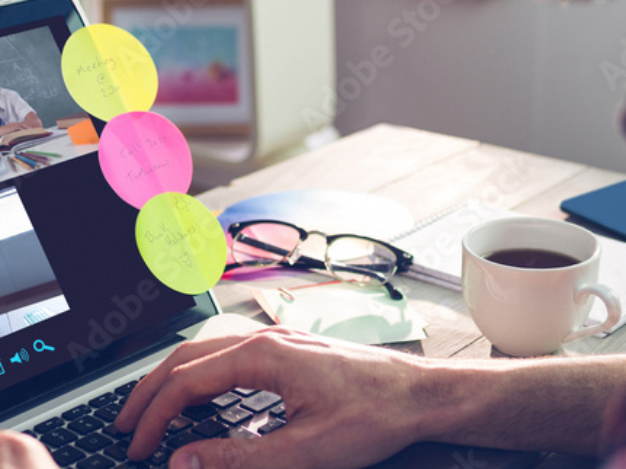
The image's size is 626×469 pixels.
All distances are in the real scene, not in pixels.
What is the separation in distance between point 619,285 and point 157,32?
1.63 metres

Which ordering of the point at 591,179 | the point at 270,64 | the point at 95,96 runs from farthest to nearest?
the point at 270,64 > the point at 591,179 > the point at 95,96

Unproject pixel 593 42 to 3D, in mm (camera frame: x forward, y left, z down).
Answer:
(2462, -631, -431)

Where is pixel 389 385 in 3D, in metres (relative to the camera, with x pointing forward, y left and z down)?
(0.73, -0.05, 0.10)

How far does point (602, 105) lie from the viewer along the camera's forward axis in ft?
8.18

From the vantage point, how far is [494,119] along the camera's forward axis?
106 inches

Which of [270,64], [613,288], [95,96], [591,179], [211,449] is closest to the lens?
[211,449]

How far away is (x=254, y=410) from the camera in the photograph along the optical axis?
75 cm

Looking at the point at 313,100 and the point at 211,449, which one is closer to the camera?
the point at 211,449

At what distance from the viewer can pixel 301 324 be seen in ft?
3.07

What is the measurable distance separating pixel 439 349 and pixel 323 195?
0.37 metres

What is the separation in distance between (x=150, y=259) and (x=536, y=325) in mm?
315

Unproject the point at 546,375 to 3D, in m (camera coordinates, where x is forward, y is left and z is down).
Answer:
(0.76, -0.16, 0.10)

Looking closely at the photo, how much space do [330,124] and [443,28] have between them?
401mm

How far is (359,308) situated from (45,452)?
41 centimetres

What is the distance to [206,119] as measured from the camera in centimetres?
246

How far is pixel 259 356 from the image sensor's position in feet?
2.41

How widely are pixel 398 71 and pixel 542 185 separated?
1625 mm

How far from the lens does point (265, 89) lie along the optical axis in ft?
7.63

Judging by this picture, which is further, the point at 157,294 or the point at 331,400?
the point at 157,294

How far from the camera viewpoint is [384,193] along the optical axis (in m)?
1.27

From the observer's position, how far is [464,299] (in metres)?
0.97

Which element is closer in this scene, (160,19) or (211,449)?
(211,449)
